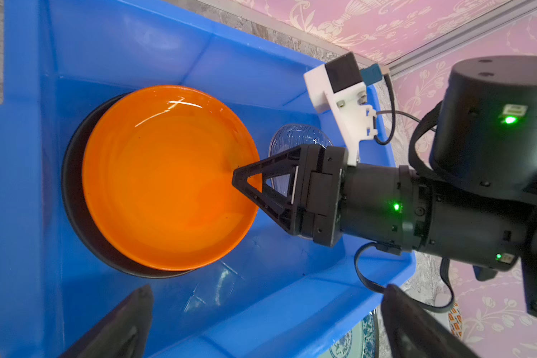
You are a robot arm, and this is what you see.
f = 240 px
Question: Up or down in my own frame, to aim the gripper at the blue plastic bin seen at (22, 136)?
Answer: In the gripper's frame, the vertical direction toward the blue plastic bin seen at (22, 136) is up.

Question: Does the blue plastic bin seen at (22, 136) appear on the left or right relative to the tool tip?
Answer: For the blue plastic bin seen at (22, 136), it's left.

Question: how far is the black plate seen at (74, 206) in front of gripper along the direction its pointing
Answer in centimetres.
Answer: Something like 7.0 centimetres.

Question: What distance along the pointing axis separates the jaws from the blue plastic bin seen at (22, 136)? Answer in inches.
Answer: Close to 1.4 inches.

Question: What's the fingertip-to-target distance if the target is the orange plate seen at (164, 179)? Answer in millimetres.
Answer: Distance is 147 millimetres.

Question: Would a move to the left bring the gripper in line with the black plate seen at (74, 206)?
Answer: yes

